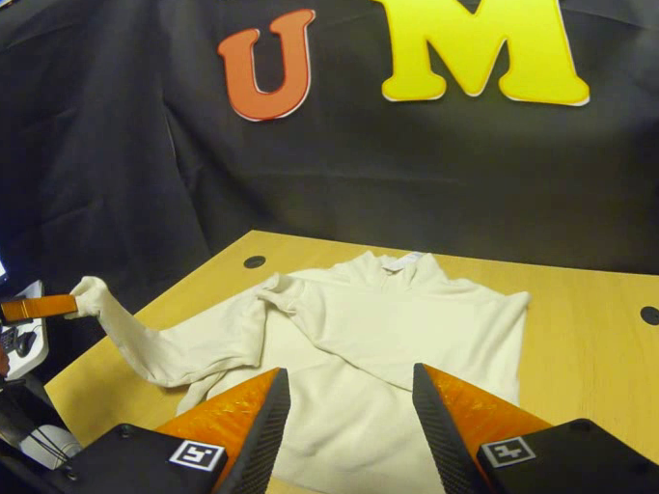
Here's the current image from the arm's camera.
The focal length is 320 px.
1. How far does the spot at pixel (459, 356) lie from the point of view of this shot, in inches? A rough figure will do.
15 inches
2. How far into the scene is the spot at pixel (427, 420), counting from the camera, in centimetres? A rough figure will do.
11 centimetres
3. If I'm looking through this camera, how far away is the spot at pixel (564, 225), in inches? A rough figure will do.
18 inches
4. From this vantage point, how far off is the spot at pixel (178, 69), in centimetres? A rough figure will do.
67 centimetres
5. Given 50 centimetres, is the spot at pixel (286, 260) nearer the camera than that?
No
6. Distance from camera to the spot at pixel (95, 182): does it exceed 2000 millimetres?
No
